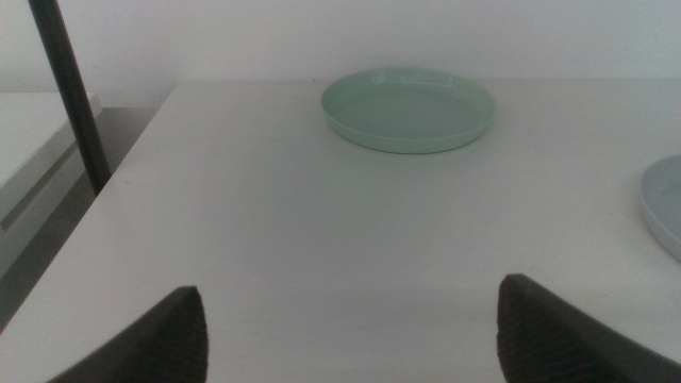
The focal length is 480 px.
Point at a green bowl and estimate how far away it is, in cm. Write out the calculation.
Location: (402, 111)
Endpoints: (322, 106), (492, 115)
Span in pixels = √((492 − 322)² + (115 − 106)²) = 170 px
True span ≈ 18.2 cm
Distance = focal length × true span / span in pixels = 480 × 18.2 / 170 = 51.4 cm
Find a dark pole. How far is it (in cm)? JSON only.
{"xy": [90, 136], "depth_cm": 42.2}
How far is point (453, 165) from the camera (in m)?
0.451
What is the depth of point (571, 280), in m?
0.321
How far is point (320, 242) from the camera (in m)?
0.359
